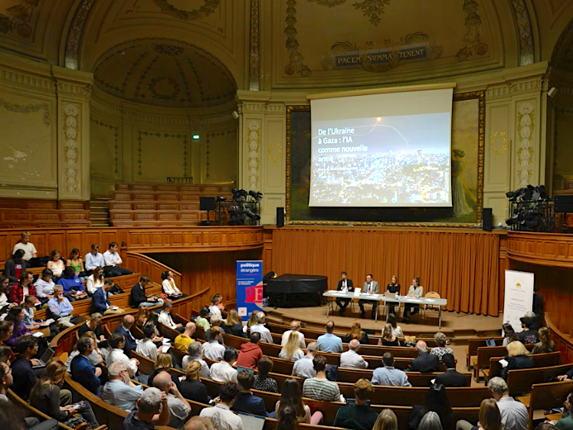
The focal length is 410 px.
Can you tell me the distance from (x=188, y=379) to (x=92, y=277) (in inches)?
205

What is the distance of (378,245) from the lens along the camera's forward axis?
1219cm

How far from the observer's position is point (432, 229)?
11551mm

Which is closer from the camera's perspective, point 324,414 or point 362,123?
point 324,414

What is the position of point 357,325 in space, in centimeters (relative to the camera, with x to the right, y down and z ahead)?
(119, 183, 682)

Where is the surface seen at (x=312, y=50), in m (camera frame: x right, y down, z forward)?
(0.91, -5.64, 14.21)

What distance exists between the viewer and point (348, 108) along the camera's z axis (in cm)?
1352

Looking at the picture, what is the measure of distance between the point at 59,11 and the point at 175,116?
5.87 metres

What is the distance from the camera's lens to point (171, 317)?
791 cm

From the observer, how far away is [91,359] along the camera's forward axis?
4880mm

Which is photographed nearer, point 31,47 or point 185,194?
point 31,47

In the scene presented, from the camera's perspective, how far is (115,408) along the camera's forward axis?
375 centimetres

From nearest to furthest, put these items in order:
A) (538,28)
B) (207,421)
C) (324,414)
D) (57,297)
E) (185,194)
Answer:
(207,421), (324,414), (57,297), (538,28), (185,194)

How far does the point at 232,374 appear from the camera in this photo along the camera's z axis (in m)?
4.74

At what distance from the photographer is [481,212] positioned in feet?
38.9

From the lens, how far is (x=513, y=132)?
11.5 metres

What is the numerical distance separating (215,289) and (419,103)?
28.8 feet

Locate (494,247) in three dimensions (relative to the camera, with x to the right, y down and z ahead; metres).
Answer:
(5.53, 0.85, 10.71)

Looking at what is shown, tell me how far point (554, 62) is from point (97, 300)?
12993mm

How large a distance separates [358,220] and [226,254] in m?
4.48

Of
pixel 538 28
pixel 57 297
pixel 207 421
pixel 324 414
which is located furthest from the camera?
pixel 538 28

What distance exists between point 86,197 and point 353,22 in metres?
10.0

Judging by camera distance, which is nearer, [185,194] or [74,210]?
[74,210]
